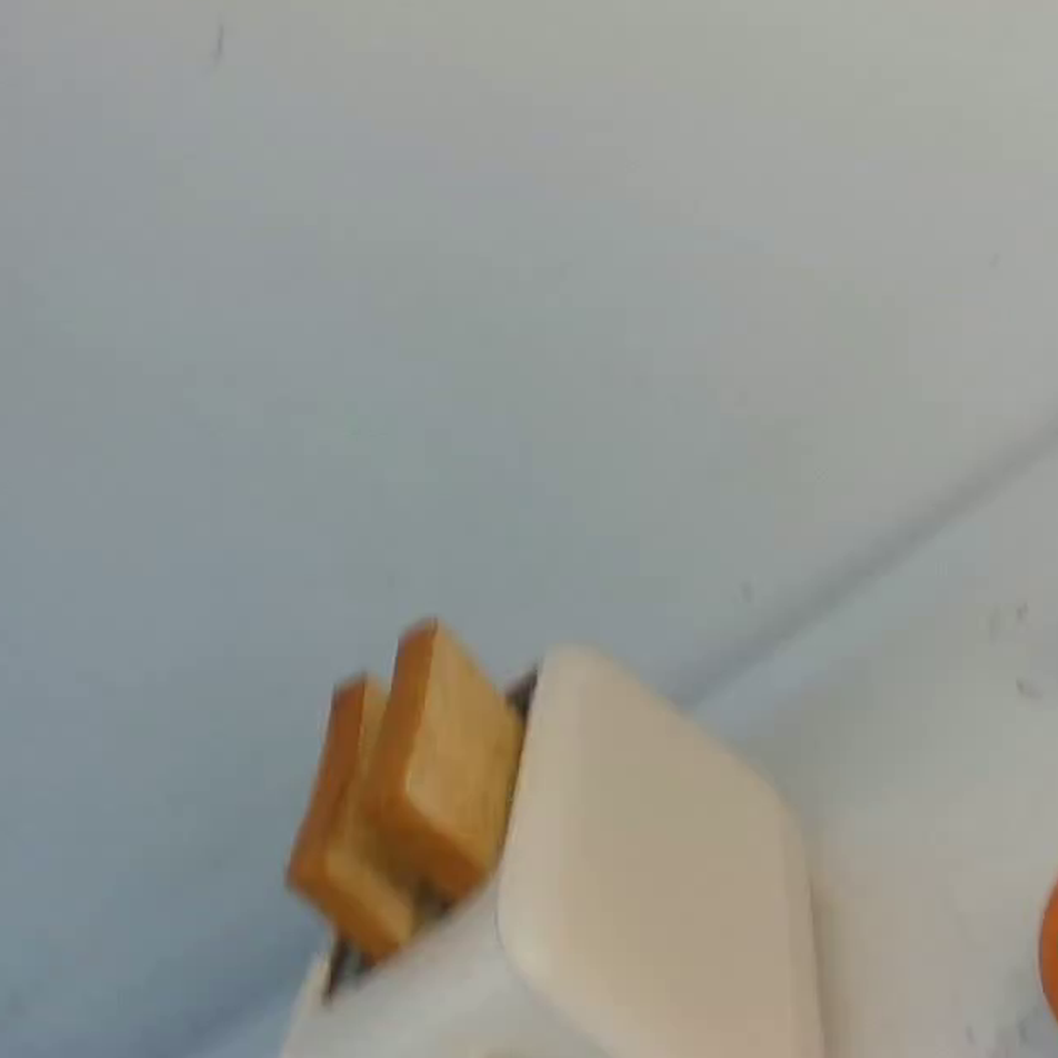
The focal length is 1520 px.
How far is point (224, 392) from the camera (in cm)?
81.5
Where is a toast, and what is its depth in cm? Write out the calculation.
Position in the image: (449, 741)
Opposite edges: (376, 744), (515, 778)
Apparent size = sqrt((515 - 376)^2 + (778 - 744)^2) = 143 px
Physical size: about 5.4 cm
Distance from the camera = focal length * physical size / apparent size = 1520 * 5.4 / 143 = 57.4 cm
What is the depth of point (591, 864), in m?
0.515
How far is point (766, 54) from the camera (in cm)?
72.3
